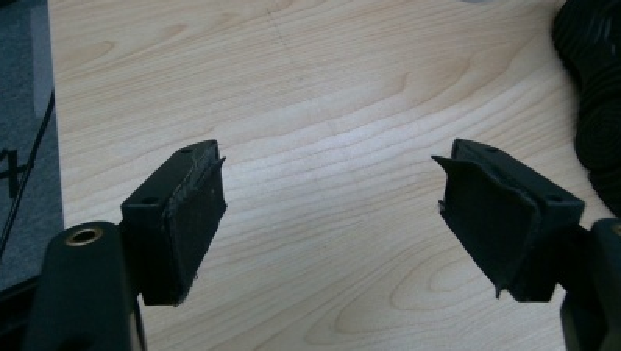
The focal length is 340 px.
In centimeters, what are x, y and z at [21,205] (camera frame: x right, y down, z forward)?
(-76.8, 7.9, 89.6)

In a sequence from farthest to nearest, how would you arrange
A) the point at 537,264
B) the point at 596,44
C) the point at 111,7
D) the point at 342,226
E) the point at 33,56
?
the point at 33,56 > the point at 111,7 > the point at 596,44 > the point at 342,226 > the point at 537,264

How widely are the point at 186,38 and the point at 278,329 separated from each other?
0.203 m

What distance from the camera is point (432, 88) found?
22.7 centimetres

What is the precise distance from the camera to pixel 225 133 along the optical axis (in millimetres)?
207

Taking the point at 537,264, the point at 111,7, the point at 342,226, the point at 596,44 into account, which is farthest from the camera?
the point at 111,7

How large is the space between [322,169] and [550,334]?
141mm

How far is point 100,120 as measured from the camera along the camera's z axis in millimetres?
209

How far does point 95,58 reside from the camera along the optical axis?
9.05 inches

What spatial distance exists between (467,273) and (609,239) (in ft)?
0.391

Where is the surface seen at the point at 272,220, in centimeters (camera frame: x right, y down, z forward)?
(-2.1, 2.4, 18.4)

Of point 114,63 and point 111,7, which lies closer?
point 114,63

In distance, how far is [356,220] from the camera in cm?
18.5

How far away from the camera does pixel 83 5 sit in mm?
251

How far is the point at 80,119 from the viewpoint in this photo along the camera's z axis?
0.209 metres

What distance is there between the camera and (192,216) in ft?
0.279

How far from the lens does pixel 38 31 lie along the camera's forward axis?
115.9 cm

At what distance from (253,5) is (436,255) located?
0.716 ft

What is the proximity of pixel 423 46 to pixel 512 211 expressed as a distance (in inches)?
7.80

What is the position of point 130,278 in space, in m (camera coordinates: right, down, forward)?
(-0.034, 0.019, 0.063)

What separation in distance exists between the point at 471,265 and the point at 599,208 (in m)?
0.088

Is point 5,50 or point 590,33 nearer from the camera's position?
point 590,33
